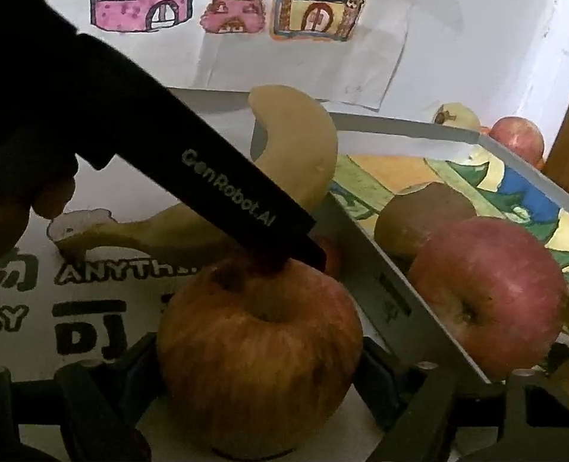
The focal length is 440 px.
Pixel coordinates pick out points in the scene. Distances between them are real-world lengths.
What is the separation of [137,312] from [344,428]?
0.097 meters

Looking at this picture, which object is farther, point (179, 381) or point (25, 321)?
point (25, 321)

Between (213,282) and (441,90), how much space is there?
1.311 feet

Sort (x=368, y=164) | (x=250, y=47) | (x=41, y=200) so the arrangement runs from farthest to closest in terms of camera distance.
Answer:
(x=368, y=164), (x=250, y=47), (x=41, y=200)

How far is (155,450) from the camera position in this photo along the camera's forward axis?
0.129 meters

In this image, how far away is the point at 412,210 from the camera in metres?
0.217

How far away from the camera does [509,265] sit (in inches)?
5.91

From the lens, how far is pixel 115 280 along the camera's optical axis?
0.190 m

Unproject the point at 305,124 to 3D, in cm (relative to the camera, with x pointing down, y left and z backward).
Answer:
(-5.4, -1.1, -22.1)

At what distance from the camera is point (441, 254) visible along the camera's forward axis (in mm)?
168

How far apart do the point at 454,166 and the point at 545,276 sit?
0.280 metres

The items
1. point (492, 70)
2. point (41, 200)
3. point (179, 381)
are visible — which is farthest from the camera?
point (492, 70)

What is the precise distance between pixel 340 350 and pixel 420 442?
49 millimetres

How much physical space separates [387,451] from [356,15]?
14.02 inches

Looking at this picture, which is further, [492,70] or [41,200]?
[492,70]

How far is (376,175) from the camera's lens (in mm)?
339

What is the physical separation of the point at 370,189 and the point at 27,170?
0.245 m

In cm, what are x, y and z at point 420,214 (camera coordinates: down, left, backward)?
(-0.8, -6.8, -21.4)

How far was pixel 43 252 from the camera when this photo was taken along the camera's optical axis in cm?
19.2

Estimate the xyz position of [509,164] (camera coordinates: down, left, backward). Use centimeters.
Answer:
(-6.5, -21.9, -38.8)

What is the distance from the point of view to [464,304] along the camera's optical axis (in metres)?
0.158

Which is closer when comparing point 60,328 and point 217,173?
point 217,173

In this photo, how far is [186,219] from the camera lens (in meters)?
0.173
